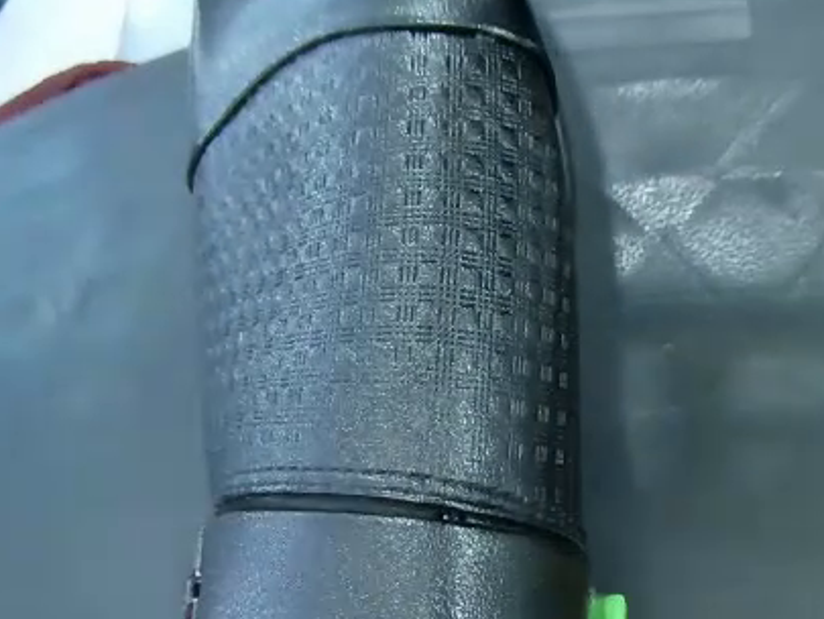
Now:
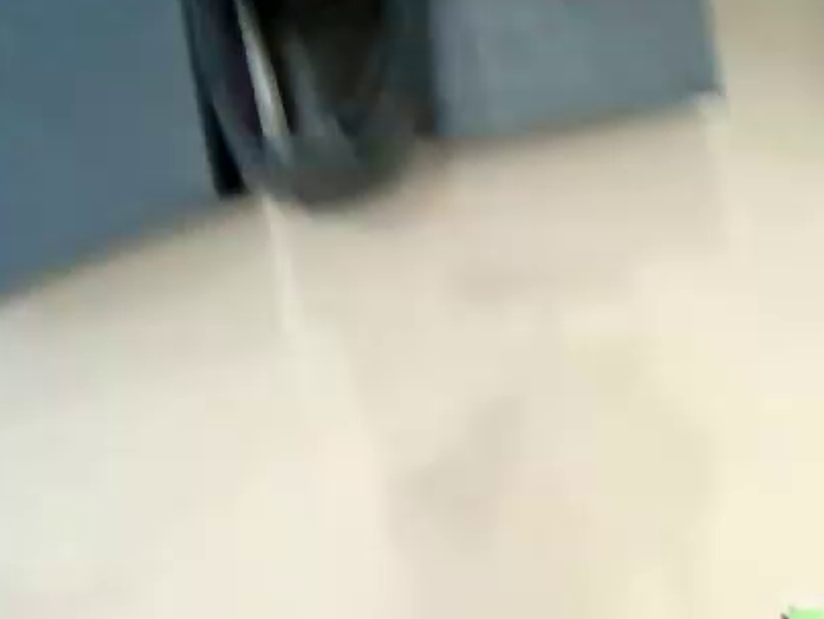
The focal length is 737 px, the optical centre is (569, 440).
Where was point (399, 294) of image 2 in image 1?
out of view
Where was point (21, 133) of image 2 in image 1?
[115, 553]
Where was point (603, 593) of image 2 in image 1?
out of view
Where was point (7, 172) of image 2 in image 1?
[102, 587]
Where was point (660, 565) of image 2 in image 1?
out of view
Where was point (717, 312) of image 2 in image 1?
out of view
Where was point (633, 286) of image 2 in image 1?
out of view
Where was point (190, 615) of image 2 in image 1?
out of view
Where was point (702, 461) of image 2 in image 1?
out of view
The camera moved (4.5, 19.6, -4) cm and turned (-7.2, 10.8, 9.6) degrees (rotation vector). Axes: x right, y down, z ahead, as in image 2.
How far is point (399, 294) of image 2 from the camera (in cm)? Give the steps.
Match in image 1: out of view, so can't triangulate
Depth ≈ 35.9 cm
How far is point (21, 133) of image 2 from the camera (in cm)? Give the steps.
Match in image 1: (115, 553)
Lens distortion: too large to triangulate
Depth ≈ 26.1 cm
